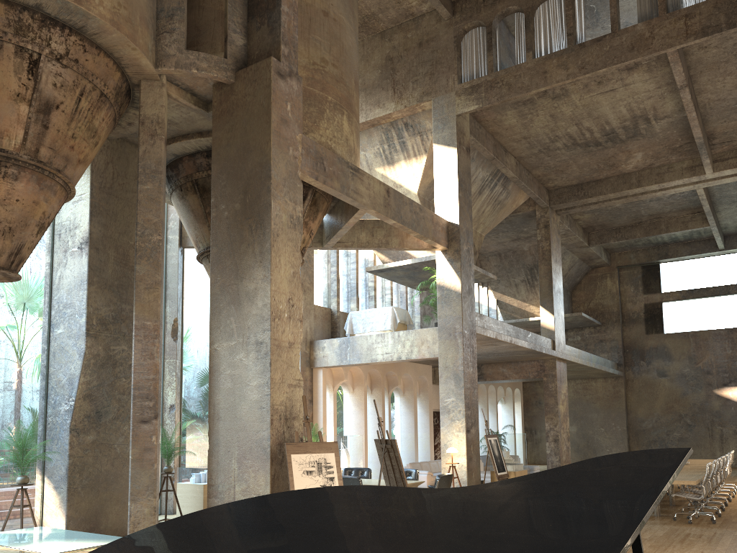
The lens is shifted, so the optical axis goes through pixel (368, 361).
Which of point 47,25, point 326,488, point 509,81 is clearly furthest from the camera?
point 509,81

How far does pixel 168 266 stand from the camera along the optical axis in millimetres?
13528

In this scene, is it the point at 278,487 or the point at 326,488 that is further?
the point at 278,487

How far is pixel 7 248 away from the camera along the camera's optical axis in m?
7.70

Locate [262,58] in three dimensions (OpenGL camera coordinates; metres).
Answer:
(-1.43, 4.08, -8.50)

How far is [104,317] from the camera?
32.2 ft

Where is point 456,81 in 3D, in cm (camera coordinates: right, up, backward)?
(202, 643, -1448)

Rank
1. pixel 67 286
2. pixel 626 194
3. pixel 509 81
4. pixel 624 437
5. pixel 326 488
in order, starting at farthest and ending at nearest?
pixel 624 437
pixel 626 194
pixel 509 81
pixel 67 286
pixel 326 488

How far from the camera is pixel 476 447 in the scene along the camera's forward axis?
14.0 metres

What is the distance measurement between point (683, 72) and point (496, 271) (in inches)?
552

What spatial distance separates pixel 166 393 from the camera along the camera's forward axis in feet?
43.4

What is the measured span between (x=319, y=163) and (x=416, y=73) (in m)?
6.31

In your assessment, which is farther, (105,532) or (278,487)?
(105,532)

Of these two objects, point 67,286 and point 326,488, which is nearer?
point 326,488

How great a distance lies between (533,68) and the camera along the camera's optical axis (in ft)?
44.2

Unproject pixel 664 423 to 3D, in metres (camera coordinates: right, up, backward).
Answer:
(12.55, -2.58, -26.81)

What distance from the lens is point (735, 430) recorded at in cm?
2536

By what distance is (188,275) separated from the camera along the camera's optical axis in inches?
2179

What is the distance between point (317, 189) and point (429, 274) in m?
7.61

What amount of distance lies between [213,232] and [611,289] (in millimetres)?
23563

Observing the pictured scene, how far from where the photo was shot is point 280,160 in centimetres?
815

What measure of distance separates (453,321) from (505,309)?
47.9 ft

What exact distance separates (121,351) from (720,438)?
24180 mm
